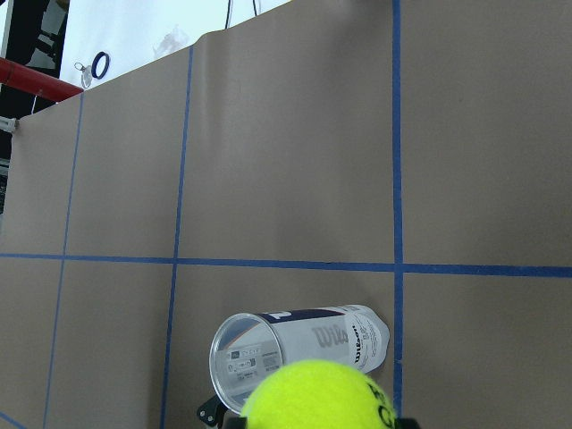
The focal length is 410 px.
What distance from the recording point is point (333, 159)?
548 mm

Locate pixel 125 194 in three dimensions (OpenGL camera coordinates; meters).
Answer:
(-0.325, 0.038, -0.834)

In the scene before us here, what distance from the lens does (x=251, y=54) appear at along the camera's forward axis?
0.67m

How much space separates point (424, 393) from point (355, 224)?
0.668 ft

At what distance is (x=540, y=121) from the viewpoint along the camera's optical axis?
40.9cm

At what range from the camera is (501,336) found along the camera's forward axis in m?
0.40

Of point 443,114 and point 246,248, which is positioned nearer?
point 443,114

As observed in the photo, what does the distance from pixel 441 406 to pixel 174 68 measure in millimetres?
707

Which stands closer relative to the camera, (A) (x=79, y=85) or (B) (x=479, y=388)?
(B) (x=479, y=388)

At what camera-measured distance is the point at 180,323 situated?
684 millimetres

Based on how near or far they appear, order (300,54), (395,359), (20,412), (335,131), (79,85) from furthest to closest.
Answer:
(79,85) > (20,412) > (300,54) > (335,131) > (395,359)

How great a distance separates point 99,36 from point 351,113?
1.01 m

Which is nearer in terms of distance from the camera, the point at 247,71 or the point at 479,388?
the point at 479,388

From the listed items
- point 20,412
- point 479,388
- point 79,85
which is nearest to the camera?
point 479,388

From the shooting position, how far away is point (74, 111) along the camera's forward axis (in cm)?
101.7

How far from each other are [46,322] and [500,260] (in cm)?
96.9

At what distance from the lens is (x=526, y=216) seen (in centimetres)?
40.5

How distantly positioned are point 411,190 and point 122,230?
587 mm

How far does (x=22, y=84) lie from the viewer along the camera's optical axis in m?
1.11

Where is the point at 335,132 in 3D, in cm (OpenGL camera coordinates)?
(6.6, 10.7, -55.2)

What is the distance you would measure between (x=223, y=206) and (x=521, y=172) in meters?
0.42

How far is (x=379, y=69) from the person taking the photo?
0.53m

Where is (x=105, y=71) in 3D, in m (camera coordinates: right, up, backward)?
(-0.513, 0.400, -1.167)
